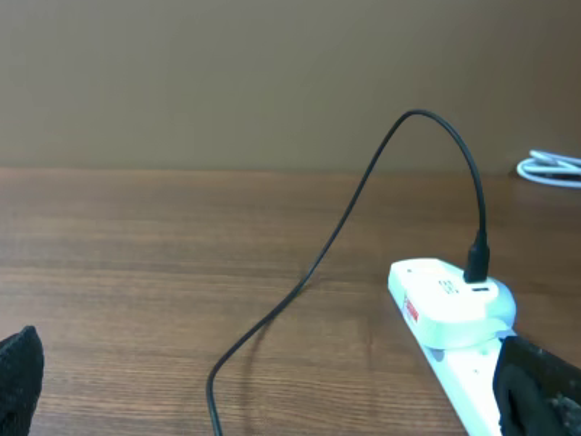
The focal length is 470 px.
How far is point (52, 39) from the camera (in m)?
0.572
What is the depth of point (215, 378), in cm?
31.9
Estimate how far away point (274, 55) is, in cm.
57.0
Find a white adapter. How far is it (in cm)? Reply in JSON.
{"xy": [458, 315], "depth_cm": 29.7}
